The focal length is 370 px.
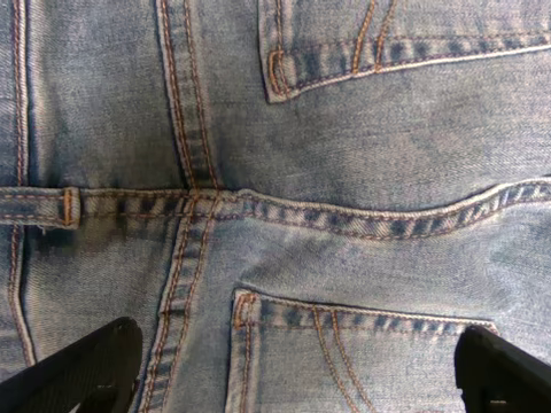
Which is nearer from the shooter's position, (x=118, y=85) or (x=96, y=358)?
(x=96, y=358)

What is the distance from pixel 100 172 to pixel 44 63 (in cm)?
3.4

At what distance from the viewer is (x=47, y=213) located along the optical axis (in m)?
0.12

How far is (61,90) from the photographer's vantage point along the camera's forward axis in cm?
11.5

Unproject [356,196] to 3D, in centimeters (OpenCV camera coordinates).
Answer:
(2.6, -0.3, 11.7)

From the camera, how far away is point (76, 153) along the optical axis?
118 millimetres

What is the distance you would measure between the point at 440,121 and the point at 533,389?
0.265 ft

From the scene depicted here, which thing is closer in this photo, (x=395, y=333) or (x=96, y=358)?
(x=96, y=358)

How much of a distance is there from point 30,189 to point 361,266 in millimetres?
106

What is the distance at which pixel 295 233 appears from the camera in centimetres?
12.1

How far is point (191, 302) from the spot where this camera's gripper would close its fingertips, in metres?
0.04

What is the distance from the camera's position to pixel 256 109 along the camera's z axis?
0.12 m

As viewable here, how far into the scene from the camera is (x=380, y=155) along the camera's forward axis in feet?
0.38

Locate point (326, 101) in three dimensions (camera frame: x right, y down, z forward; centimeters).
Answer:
(1.6, -3.3, 11.5)

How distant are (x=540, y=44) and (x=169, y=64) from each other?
11.6 cm

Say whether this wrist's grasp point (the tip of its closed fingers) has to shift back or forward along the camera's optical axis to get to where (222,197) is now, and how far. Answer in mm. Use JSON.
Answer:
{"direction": "forward", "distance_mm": 25}

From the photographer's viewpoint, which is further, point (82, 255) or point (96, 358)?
point (82, 255)

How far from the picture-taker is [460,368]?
0.296 ft

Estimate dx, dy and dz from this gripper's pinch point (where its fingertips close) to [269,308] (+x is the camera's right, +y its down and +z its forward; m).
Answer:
(-0.008, 0.000, 0.031)

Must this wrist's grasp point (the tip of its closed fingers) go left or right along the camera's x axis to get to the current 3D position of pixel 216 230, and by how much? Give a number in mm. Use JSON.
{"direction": "left", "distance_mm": 25}

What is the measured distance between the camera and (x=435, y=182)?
0.383 ft

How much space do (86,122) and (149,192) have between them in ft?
0.09

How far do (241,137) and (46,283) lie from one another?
0.255 ft

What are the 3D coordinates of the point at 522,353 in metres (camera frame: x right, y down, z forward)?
(0.050, 0.030, 0.072)

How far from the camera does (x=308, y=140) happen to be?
0.12 meters
